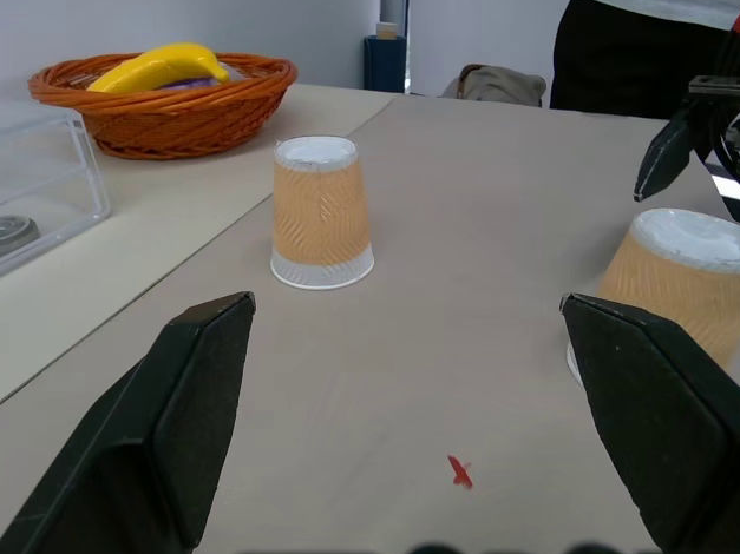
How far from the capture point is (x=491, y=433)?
0.213 m

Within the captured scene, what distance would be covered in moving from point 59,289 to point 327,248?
0.181 metres

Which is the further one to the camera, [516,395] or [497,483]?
[516,395]

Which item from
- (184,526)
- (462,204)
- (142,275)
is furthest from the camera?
(462,204)

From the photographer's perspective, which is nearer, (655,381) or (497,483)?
(655,381)

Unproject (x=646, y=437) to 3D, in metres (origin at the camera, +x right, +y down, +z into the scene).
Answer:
(0.044, 0.026, 0.074)

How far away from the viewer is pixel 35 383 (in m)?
0.237

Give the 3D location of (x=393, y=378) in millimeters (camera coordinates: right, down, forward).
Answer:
(12, 53, 241)

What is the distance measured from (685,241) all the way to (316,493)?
0.626ft

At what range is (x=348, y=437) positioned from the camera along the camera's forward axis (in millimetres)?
210

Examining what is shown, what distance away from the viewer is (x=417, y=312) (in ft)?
0.934

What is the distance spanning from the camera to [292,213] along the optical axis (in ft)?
0.941

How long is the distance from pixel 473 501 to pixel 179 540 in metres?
0.144

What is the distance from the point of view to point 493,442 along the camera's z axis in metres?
0.208

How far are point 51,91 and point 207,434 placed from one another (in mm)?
507

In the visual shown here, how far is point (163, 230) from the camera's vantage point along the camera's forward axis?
0.372 meters

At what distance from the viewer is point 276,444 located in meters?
0.207

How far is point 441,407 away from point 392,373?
3.2 centimetres

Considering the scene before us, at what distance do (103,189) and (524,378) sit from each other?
0.353 m

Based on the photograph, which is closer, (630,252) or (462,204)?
(630,252)

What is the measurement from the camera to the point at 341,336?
267 mm

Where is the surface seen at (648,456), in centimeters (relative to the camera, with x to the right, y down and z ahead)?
(4.4, 2.9, 7.3)

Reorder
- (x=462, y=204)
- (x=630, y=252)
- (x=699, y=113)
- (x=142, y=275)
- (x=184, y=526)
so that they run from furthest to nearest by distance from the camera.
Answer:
(x=462, y=204), (x=142, y=275), (x=699, y=113), (x=630, y=252), (x=184, y=526)
